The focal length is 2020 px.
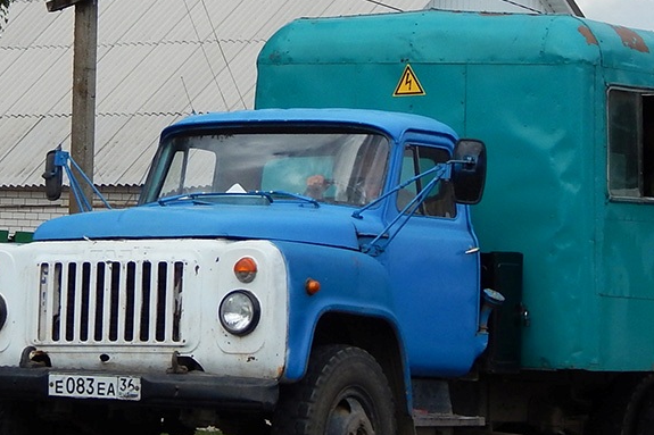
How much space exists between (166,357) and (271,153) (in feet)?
5.67

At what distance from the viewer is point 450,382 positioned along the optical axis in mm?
12196

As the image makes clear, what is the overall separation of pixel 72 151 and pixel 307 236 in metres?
9.45

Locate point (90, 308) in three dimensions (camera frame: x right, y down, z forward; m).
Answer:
(-1.21, 0.47, 10.38)

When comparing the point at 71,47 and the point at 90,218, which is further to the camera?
the point at 71,47

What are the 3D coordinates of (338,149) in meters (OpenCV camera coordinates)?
(0.06, -0.38, 11.37)

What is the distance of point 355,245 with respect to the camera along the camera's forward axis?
35.4ft

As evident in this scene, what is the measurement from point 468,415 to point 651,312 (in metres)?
1.44

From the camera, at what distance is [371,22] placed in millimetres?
13235

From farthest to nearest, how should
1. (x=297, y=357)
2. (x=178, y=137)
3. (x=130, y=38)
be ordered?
(x=130, y=38)
(x=178, y=137)
(x=297, y=357)

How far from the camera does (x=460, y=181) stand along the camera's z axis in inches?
445

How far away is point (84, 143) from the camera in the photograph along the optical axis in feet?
67.4

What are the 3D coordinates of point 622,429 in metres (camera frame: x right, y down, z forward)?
(1.91, 1.37, 13.09)

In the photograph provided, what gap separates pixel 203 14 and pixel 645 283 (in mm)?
26121

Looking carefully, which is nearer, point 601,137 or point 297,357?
point 297,357

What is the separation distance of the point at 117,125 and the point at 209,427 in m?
25.6

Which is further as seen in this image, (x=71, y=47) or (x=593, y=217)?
(x=71, y=47)

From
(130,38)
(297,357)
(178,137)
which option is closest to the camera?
(297,357)

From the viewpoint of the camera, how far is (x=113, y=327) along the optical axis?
10320 millimetres

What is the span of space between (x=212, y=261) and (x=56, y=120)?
27.7 m

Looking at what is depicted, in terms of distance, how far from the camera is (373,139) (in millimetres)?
11380

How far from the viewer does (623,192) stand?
1274 cm

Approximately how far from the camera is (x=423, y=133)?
38.2 feet
